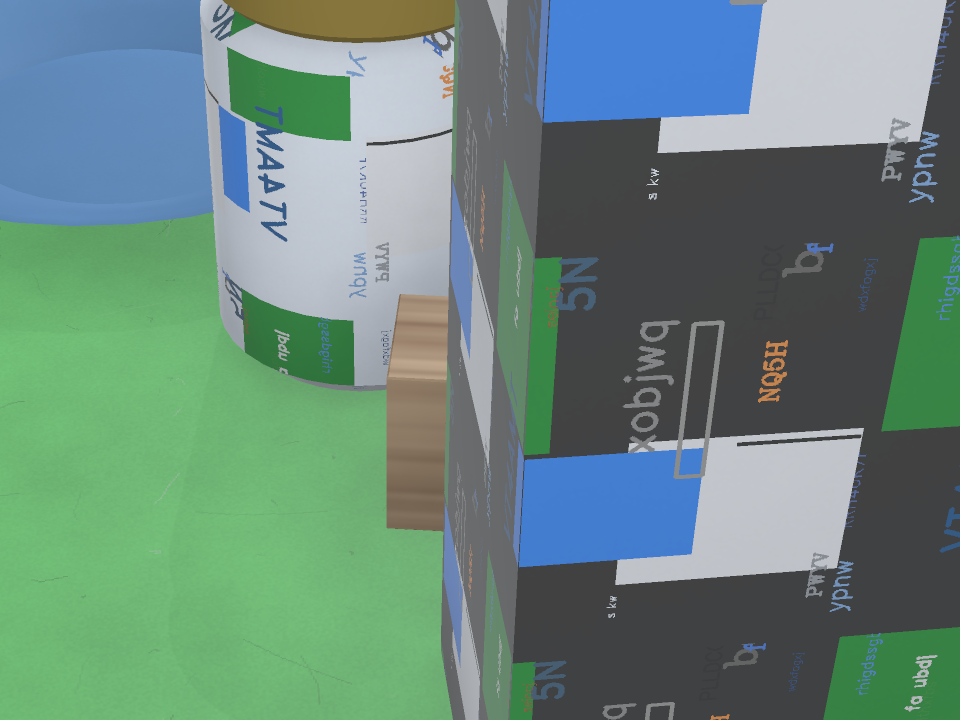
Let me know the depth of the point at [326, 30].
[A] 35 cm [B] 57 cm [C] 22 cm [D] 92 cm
A
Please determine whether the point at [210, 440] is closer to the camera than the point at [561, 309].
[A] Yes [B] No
B
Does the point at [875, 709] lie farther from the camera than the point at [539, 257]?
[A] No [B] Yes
B
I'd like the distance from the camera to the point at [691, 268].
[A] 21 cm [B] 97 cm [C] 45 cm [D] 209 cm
A
